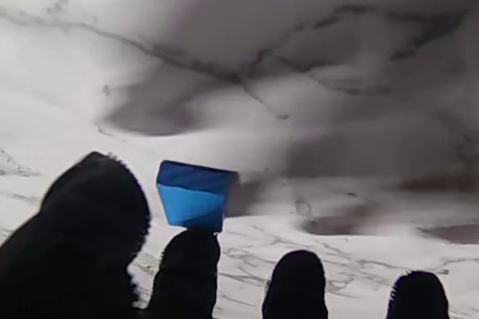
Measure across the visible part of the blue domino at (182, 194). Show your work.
True span ≈ 2.0 cm
Endpoints: (157, 190), (225, 202)
Span in the image = sqrt((225 - 157)^2 + (202 - 190)^2) = 69 px
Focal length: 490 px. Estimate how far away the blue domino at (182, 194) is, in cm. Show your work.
Depth = focal length * true span / span in the image = 490 * 2.0 / 69 = 14.2 cm
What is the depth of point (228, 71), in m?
0.092
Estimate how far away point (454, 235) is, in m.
0.157
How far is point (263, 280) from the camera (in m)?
0.282
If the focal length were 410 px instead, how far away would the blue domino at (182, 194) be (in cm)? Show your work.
Depth = focal length * true span / span in the image = 410 * 2.0 / 69 = 11.9 cm
